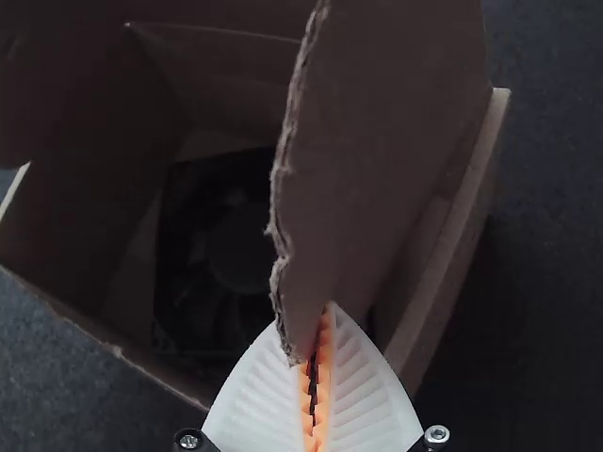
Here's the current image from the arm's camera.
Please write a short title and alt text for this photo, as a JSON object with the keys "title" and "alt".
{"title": "Gripping the Flap", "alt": "White gripper fingers with orange pads pinch the ragged edge of a flap on an open cardboard box with a black fan inside."}
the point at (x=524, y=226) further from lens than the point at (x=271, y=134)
no
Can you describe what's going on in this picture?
A gripper with white, ribbed fingers and orange inner pads is closed around the torn edge of a cardboard flap. The flap belongs to an open cardboard box, and a black fan can be seen in the shadows inside. The box rests on a dark surface, and the whole scene is dimly lit.
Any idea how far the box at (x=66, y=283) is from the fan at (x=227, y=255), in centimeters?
approximately 8.8cm
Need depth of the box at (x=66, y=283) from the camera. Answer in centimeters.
approximately 23.9cm
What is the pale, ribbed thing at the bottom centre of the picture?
It's a pair of white gripper fingers with orange pads along their inner edges.
